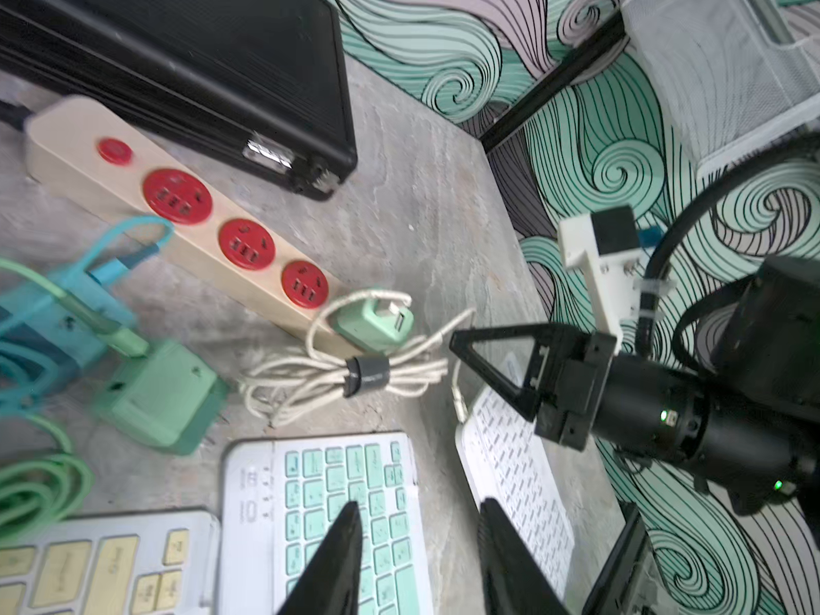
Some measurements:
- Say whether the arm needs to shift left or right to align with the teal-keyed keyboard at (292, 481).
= left
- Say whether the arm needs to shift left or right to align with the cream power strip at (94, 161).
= left
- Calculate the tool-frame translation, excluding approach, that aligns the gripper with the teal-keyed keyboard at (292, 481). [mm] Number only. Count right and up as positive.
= -83, -104
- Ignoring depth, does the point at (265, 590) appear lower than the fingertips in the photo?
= yes
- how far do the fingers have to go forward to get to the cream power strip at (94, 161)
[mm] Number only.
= 141
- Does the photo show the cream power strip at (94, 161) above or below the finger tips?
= above
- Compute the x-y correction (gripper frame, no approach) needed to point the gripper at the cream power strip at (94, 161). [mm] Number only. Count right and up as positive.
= -178, 73
